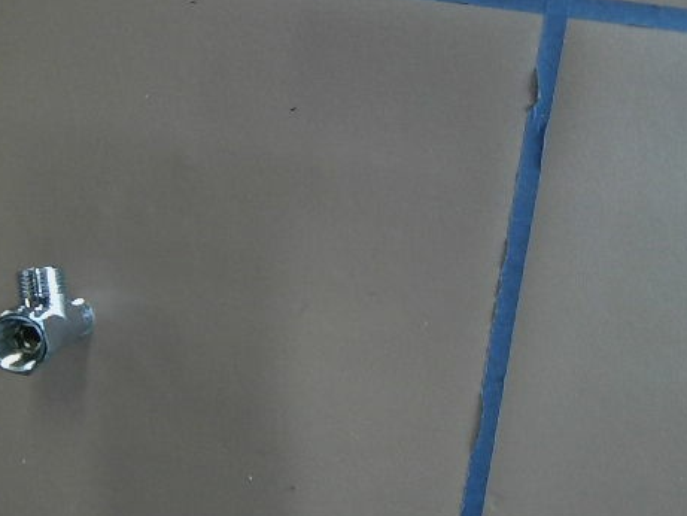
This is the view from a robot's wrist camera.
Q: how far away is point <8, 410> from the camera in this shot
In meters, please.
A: 0.324
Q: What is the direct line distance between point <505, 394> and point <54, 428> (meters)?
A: 0.215
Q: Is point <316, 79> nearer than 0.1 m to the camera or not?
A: No.
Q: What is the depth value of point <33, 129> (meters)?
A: 0.311
